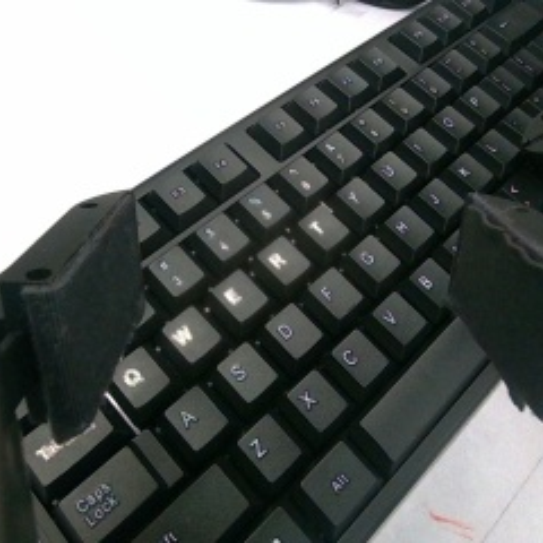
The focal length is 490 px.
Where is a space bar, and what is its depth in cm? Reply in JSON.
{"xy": [392, 428], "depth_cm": 13.9}
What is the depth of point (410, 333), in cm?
15.1
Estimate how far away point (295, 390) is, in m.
0.140
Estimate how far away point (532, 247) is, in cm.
8.4
